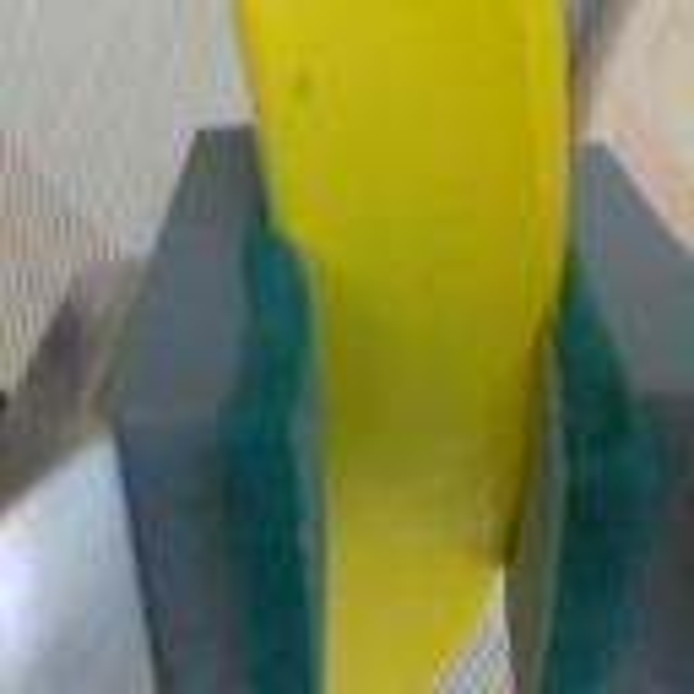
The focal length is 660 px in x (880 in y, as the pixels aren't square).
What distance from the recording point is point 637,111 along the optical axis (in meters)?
0.157

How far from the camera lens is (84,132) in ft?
0.536

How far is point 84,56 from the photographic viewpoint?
0.515 feet

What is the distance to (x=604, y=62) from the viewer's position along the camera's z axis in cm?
14.4

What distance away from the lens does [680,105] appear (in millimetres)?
159

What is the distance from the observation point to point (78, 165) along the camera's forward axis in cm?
16.5

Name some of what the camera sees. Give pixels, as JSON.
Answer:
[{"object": "yellow banana", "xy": [420, 300]}]
